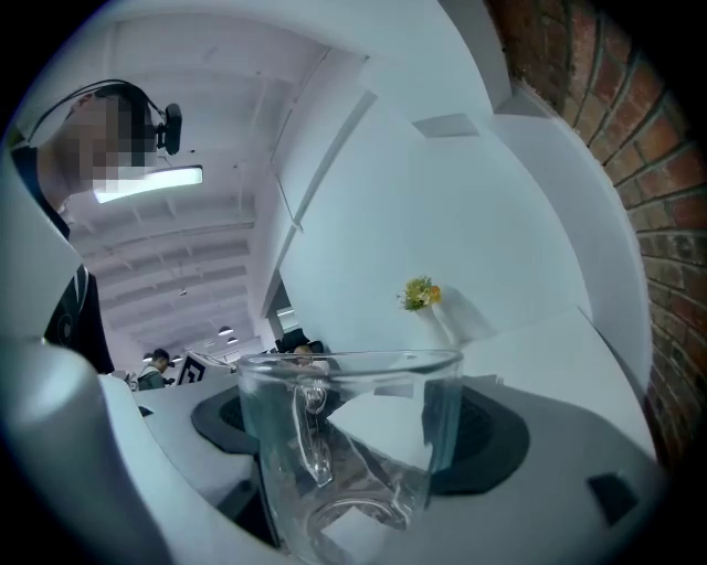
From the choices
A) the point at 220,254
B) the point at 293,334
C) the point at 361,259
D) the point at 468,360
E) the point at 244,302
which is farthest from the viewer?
the point at 244,302

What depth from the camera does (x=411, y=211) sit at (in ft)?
2.349

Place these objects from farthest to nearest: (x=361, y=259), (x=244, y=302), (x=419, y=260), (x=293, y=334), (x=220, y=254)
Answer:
(x=244, y=302), (x=220, y=254), (x=293, y=334), (x=361, y=259), (x=419, y=260)

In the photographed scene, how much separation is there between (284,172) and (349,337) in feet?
5.624

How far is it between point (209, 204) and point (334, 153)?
2.353 metres

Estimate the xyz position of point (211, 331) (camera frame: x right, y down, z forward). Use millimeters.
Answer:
(-4567, 1507, 4333)

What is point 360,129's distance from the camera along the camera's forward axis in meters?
0.781

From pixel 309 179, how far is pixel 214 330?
575.8cm

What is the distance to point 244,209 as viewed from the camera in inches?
91.67

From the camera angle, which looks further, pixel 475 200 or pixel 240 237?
pixel 240 237

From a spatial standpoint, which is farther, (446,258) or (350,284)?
(350,284)

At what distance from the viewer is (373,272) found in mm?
973

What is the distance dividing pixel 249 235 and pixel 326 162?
2871 mm

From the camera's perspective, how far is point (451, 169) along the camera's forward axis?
53.3cm

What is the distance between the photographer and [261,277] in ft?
9.444

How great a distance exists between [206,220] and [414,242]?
299.0 cm

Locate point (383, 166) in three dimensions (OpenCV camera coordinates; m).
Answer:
(0.160, -0.620, 0.752)

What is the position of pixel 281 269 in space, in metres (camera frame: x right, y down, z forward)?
(-0.975, -0.207, 2.153)

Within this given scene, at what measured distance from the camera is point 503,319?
0.511m

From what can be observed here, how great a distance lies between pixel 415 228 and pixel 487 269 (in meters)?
0.355

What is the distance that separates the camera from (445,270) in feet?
2.173

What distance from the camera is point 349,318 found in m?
1.244

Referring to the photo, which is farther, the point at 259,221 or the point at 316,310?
the point at 259,221
